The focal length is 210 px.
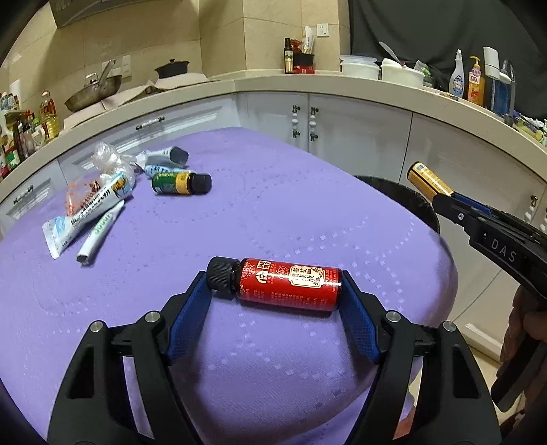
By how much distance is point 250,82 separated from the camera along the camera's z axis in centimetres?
72.4

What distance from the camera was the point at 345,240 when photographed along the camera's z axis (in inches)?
5.89

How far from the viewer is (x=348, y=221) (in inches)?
6.56

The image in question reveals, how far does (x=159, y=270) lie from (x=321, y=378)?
124 mm

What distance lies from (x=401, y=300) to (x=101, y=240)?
0.25m

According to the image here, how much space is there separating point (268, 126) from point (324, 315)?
0.82m

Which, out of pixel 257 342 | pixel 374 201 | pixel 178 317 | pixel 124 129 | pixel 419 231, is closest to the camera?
pixel 178 317

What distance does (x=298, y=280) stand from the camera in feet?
0.34

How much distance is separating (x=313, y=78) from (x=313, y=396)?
69.5cm

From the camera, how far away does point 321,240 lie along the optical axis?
0.15 m

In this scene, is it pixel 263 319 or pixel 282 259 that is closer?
pixel 263 319

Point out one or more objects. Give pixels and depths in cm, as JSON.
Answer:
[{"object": "red bottle", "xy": [288, 285], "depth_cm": 10.2}, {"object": "small tube", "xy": [164, 157], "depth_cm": 23.8}, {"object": "green-and-yellow bottle", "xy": [181, 182], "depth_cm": 20.3}, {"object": "purple table", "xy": [273, 212], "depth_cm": 18.0}]

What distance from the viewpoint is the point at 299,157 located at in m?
0.28

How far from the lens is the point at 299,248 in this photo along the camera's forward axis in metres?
0.15

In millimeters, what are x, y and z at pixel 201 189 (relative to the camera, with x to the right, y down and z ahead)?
(-75, -33, 207)

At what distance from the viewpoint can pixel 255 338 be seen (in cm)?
9.7

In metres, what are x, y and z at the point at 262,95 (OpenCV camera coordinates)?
(-0.051, -0.501, 0.736)

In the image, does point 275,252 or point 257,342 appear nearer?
point 257,342
